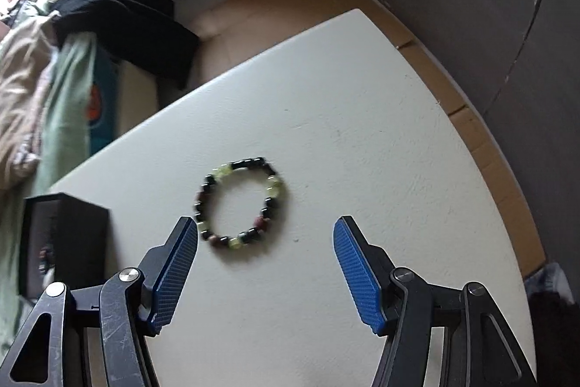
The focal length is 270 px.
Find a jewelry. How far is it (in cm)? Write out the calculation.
Pixel: (212, 181)
Endpoints: (217, 246), (257, 157)
Span in the image = sqrt((257 - 217)^2 + (246 - 157)^2) = 98 px
Physical span ≈ 6.6 cm
Distance from the camera = focal length * physical span / span in the image = 270 * 6.6 / 98 = 18.2 cm
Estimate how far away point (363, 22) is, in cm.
19.4
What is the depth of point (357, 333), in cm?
12.1
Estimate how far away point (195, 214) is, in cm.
18.6
